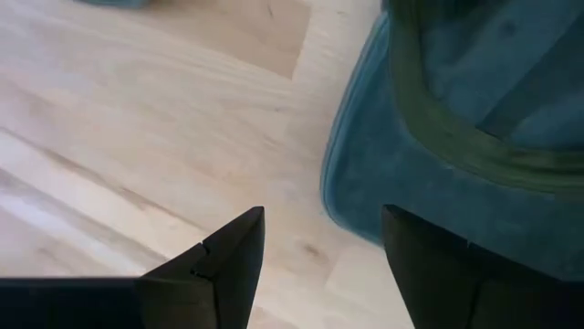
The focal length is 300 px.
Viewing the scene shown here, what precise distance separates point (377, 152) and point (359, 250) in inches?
3.31

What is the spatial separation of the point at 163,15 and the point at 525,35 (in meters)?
0.235

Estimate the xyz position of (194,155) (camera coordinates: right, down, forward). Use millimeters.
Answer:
(-82, -9, 244)

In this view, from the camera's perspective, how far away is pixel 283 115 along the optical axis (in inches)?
8.48

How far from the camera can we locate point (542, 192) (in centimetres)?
16.2

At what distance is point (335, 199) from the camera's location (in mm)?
194

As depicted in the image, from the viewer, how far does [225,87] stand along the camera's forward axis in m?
0.223

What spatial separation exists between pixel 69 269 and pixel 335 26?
365mm

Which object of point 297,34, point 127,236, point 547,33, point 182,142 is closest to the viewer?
point 547,33

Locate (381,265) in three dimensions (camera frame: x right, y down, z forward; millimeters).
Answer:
(67, 75, 221)

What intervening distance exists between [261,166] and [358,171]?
3.11 inches

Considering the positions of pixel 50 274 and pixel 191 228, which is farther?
pixel 50 274

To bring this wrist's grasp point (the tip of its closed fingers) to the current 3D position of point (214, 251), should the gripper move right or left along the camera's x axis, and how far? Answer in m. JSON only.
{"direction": "left", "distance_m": 0.029}

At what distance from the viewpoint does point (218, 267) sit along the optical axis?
0.061 metres

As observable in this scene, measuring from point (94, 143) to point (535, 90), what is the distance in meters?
0.337

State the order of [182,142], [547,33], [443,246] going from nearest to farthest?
[443,246], [547,33], [182,142]

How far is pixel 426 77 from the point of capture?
169mm

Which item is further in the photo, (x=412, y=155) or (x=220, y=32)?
(x=220, y=32)

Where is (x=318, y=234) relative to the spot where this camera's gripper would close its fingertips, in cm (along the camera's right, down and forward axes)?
(1.0, 3.4, 12.0)

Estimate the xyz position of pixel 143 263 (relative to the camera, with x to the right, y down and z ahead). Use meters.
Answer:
(-0.147, 0.096, 0.288)

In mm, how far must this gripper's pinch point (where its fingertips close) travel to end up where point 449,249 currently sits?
48

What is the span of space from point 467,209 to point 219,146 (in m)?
0.181

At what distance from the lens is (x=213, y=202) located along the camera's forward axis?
0.249m

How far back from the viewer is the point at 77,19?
24.5 cm

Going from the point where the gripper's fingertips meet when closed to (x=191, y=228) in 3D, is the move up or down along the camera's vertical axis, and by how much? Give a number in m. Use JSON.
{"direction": "down", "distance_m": 0.037}

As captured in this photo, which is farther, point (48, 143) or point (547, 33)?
point (48, 143)

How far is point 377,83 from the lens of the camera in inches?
6.30
